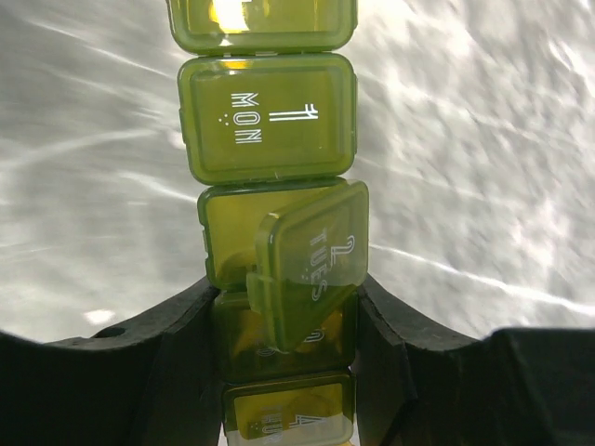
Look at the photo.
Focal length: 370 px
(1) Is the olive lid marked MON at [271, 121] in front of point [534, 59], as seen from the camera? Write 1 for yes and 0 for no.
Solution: 1
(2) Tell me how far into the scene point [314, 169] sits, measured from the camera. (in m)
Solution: 0.089 m
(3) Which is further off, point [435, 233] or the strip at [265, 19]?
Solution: point [435, 233]
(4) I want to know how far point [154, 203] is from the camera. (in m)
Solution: 0.175 m
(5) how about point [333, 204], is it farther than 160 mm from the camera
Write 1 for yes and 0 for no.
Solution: 0
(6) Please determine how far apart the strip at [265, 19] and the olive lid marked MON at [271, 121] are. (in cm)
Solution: 2.2 cm
